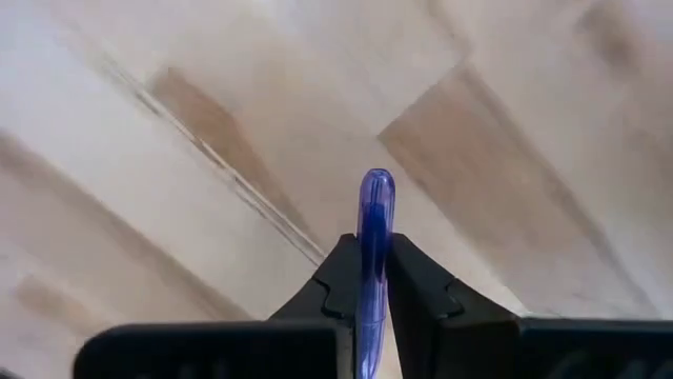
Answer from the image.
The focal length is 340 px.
* **far object the spot at (461, 303) vs the spot at (538, 93):** spot at (538, 93)
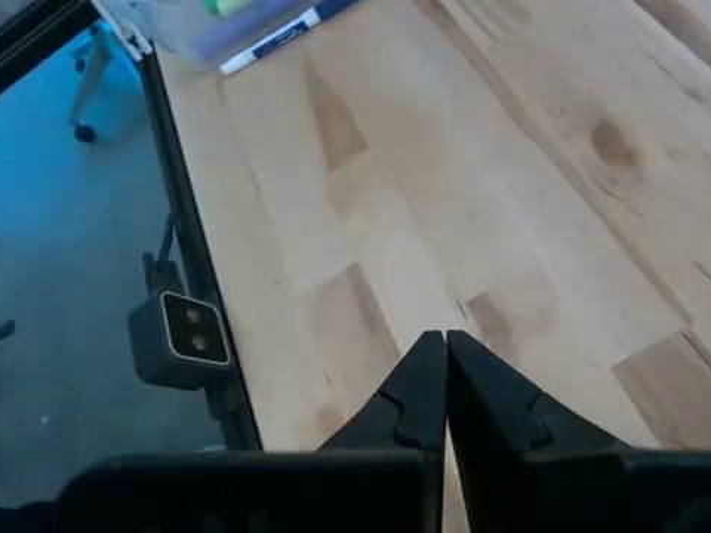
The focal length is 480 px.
* **far object the spot at (37, 139) vs the spot at (107, 205):** spot at (37, 139)
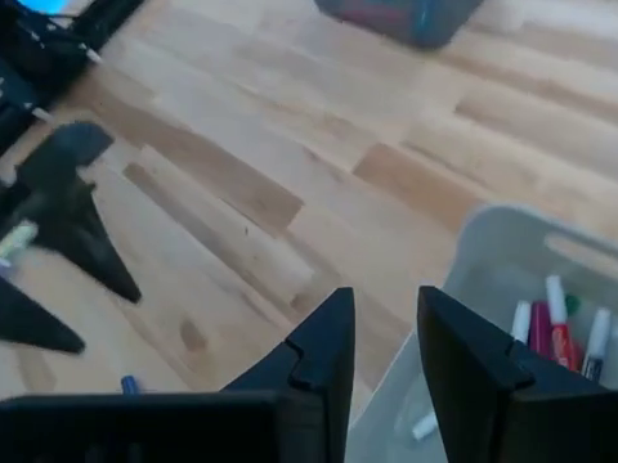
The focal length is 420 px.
* **far object the spot at (49, 435) vs the spot at (175, 365):** spot at (175, 365)
